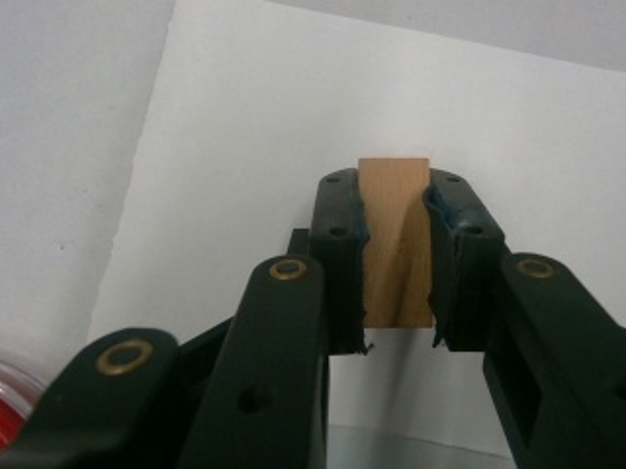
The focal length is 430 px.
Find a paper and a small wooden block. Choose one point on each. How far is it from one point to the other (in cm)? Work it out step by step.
Paper: pixel (296, 90), depth ≈ 11.2 cm
Small wooden block: pixel (394, 178), depth ≈ 9.7 cm
Gap across the image ≈ 3.6 cm
Depth gap = 11.2 − 9.7 = 1.5 cm
Straight-line distance = √(gap across the image² + depth gap²) = √(3.6² + 1.5²) = 3.9 cm
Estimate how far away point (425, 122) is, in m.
0.112
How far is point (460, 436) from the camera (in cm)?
10.4
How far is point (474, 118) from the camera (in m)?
0.112
